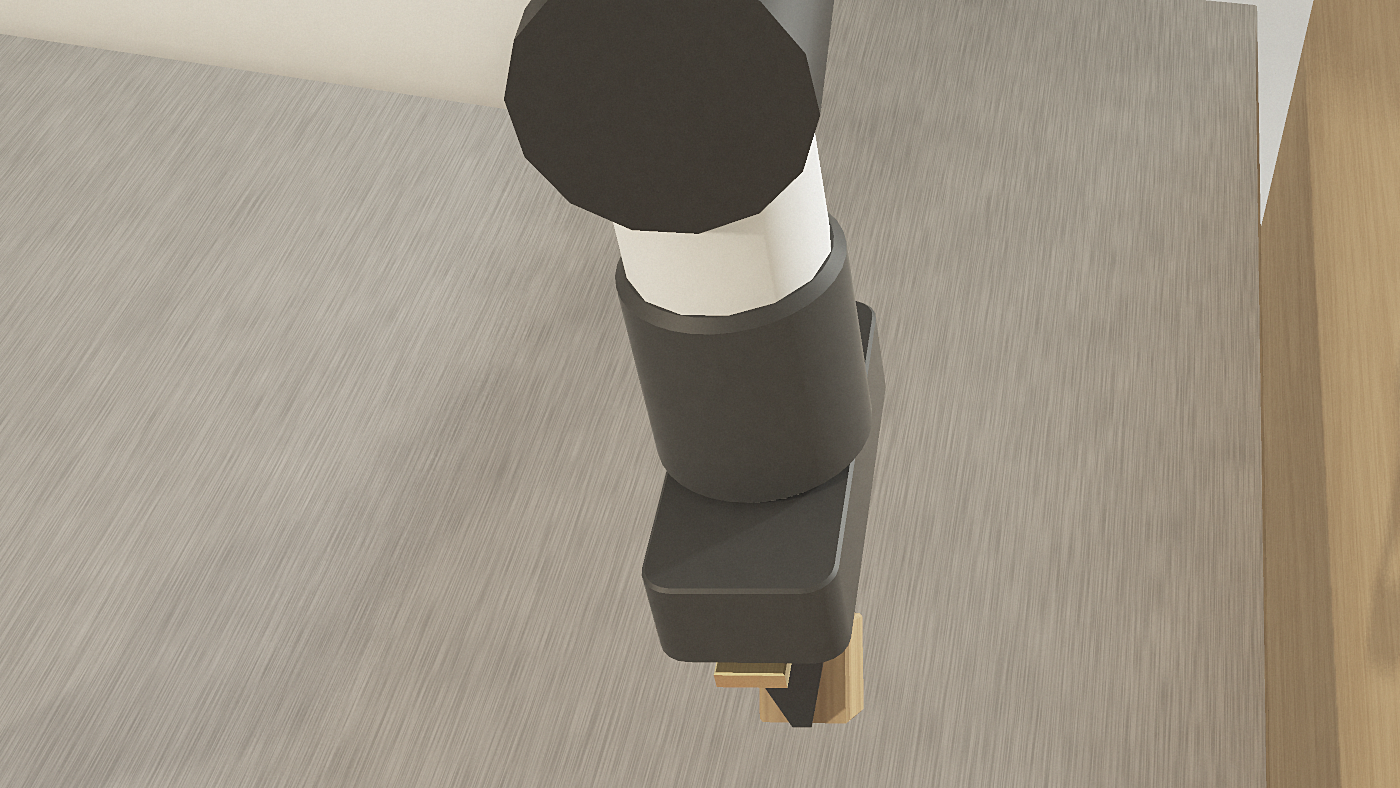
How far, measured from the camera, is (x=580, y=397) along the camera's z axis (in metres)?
1.051

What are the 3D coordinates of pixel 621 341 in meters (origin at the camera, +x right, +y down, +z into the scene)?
(-0.044, -0.030, 1.086)

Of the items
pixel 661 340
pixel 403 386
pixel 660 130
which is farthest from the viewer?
pixel 403 386

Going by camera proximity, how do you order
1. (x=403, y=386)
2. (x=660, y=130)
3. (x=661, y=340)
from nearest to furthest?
(x=660, y=130), (x=661, y=340), (x=403, y=386)

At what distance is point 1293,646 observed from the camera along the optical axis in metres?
1.079

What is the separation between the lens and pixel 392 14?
442mm

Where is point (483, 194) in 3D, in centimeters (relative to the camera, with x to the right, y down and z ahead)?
(-13.4, -12.3, 119.2)

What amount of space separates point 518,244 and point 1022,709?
437 millimetres

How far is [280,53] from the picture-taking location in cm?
45.3

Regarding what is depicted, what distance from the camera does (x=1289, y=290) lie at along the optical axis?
128.4 centimetres

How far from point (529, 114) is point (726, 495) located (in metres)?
0.133

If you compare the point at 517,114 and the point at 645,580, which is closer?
the point at 517,114

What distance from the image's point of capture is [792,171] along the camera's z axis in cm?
44.3

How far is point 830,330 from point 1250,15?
37.20 inches

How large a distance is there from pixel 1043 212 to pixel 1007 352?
0.136 meters

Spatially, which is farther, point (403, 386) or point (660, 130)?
point (403, 386)

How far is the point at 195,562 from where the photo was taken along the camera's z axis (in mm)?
961

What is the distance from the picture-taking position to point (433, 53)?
44.7 centimetres

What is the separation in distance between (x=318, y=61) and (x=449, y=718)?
48.9cm

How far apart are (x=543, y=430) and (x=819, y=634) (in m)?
0.533

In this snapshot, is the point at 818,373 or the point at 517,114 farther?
the point at 818,373

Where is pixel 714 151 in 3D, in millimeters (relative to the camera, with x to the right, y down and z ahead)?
(3, -56, 442)

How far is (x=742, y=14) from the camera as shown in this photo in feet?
1.370
